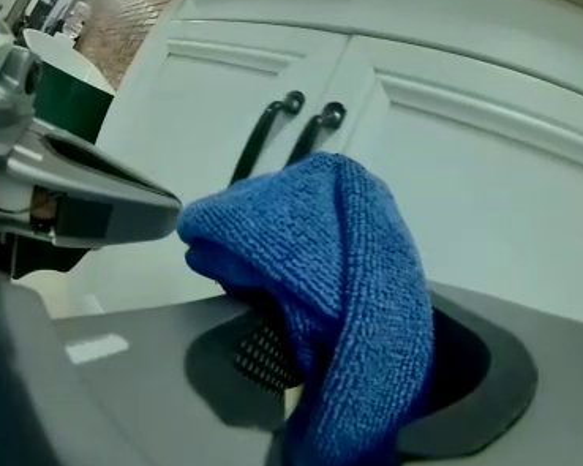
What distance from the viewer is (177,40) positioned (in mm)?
239

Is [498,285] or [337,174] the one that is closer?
[337,174]

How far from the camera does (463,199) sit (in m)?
0.116

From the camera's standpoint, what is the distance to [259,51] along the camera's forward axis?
180 mm

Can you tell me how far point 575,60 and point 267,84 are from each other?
0.808 feet

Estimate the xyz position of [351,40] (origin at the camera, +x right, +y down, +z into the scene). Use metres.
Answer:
(0.038, -0.143, 0.137)

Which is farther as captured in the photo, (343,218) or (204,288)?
(204,288)

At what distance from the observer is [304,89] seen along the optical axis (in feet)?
0.523

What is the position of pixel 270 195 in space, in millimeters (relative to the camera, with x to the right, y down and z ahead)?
(-7, -13, 83)

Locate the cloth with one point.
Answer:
[346,285]

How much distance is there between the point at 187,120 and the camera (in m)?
0.227

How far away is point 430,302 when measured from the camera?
0.233ft

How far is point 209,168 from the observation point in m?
0.210

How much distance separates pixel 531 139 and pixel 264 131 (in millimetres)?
174

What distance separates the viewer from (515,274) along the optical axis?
10.4 cm

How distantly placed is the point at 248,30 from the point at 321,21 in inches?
3.18

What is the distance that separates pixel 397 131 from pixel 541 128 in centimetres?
9.5

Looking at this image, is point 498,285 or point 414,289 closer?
point 414,289
